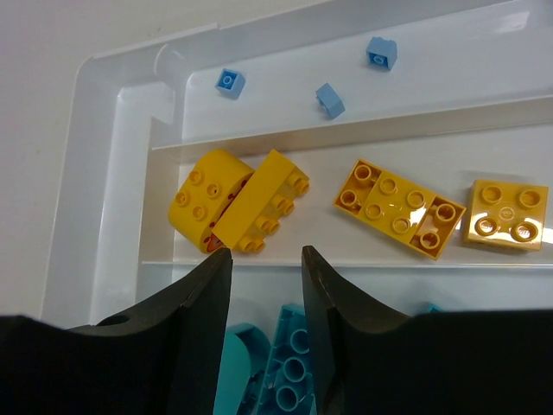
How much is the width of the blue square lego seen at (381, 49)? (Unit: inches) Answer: Around 0.7 inches, I'd say.
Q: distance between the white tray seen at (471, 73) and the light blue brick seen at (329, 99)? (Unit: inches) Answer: Best guess: 3.3 inches.
